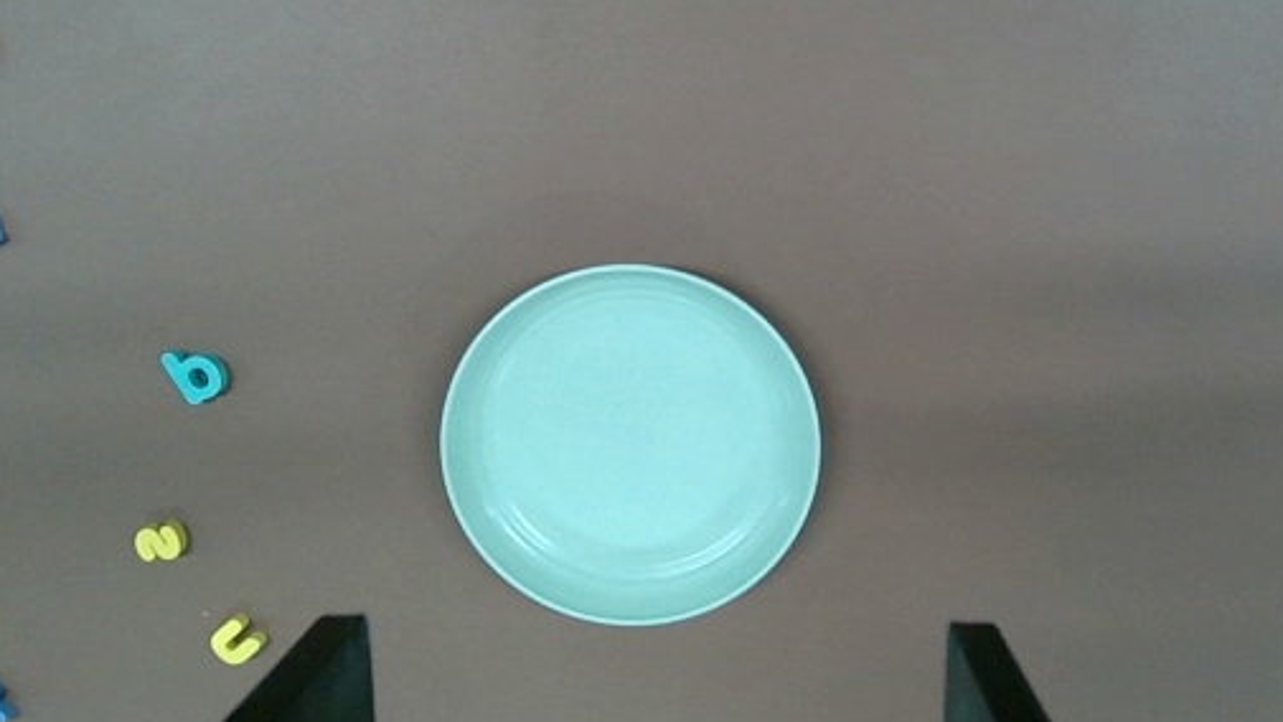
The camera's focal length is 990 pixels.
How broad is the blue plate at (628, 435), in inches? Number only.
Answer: 7.8
